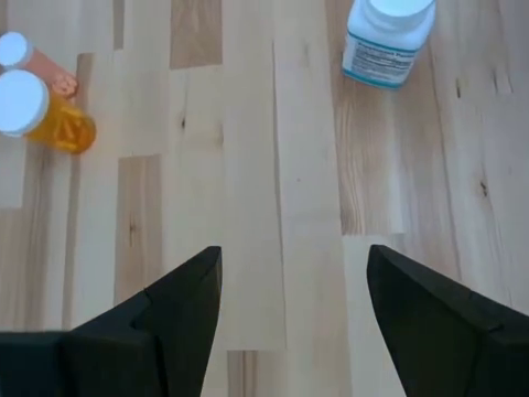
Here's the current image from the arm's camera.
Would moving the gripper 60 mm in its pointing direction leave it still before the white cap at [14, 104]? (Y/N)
Y
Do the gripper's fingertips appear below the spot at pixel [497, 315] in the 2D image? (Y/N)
N
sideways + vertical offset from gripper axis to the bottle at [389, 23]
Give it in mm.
Right 61 mm, up 80 mm
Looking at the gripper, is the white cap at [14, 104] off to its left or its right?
Left
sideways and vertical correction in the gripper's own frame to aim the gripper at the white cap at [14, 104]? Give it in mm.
Left 181 mm, up 33 mm
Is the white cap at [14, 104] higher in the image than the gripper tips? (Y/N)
Y
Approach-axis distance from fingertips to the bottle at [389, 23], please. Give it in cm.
Approximately 13.1 cm
